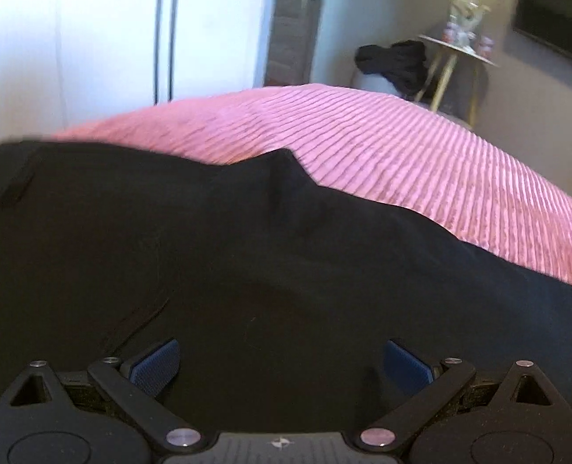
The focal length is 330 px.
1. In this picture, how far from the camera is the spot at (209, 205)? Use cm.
24.6
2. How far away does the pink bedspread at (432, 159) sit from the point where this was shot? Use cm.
44.7
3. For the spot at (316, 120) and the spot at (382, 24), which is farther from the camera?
spot at (382, 24)
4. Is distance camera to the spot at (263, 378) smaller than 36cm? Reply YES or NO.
YES.
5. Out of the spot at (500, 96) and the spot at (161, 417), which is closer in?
spot at (161, 417)
